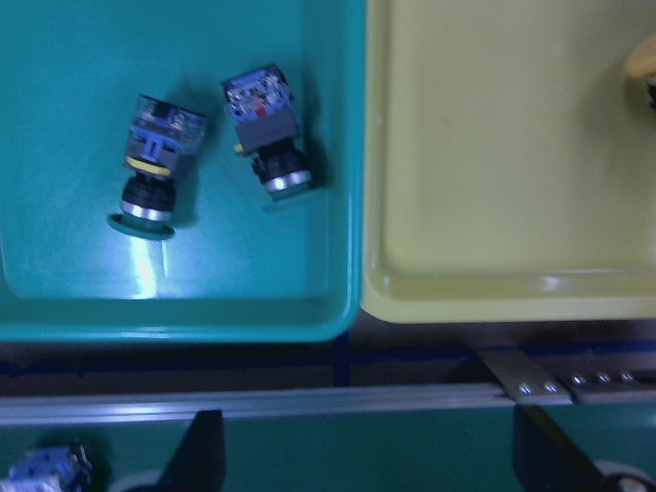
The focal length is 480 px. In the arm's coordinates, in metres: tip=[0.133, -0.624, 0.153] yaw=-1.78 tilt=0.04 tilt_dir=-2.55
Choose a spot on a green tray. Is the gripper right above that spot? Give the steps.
Green tray: pixel (253, 269)
Going straight down, the gripper lands at: (344, 312)
Error right in the image: about -0.056 m
Error up in the image: about 0.023 m
Image right, in the arm's axes = (cos(yaw), sin(yaw)) = (cos(-1.78), sin(-1.78)) = (-0.208, -0.978)
Image up, in the arm's axes = (-sin(yaw), cos(yaw)) = (0.978, -0.208)
Move = error right * image right + error up * image up = -0.056 * (-0.208, -0.978) + 0.023 * (0.978, -0.208) = (0.034, 0.050) m
Goal = tip + move = (0.133, -0.624) + (0.034, 0.050) = (0.167, -0.574) m
Distance to move = sqrt(0.034^2 + 0.050^2) = 0.060 m
Lined up (within 0.02 m)? 0.060 >= 0.02, so no
